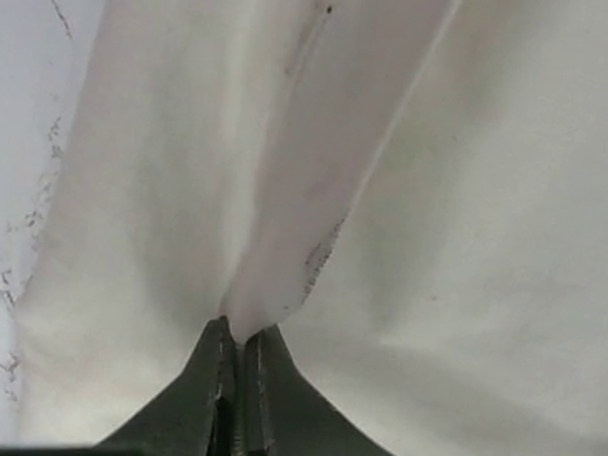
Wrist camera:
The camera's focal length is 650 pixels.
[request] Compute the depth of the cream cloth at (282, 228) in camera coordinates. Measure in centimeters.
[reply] 14.4 centimetres.
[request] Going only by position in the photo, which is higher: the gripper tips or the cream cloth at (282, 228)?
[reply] The cream cloth at (282, 228).
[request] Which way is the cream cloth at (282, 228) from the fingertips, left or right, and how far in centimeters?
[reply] Right 0.9 centimetres.
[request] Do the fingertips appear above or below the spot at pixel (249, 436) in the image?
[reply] Above.
